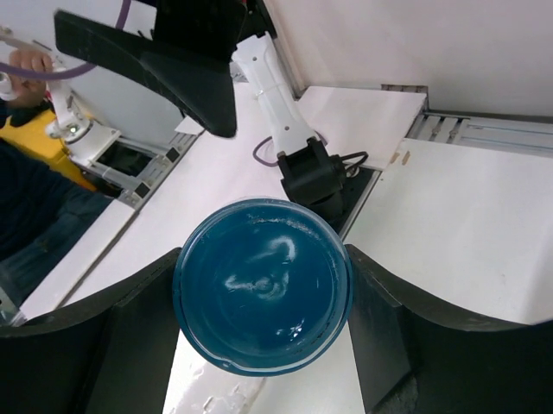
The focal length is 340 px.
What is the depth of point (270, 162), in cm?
70.2
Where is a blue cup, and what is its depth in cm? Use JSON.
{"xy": [263, 276], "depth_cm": 12.2}
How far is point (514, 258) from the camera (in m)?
0.419
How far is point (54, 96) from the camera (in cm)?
95.1
